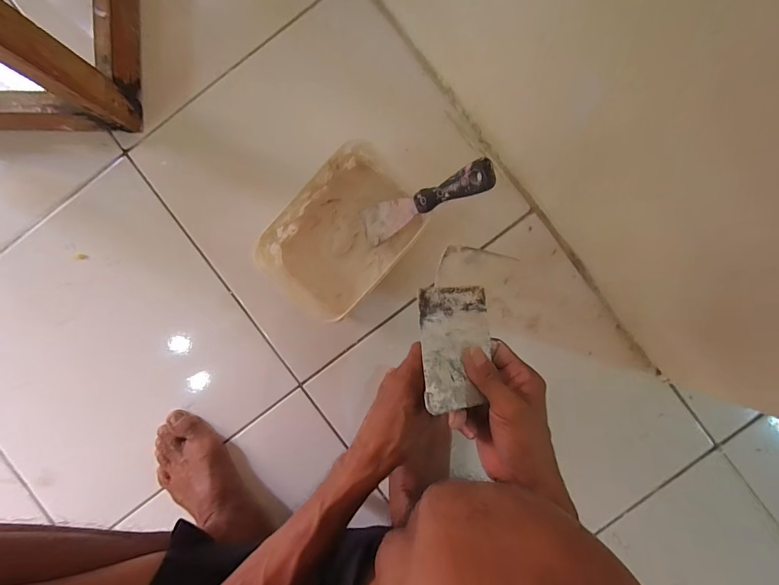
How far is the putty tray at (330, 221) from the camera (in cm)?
47.2
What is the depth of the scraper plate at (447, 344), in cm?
33.1
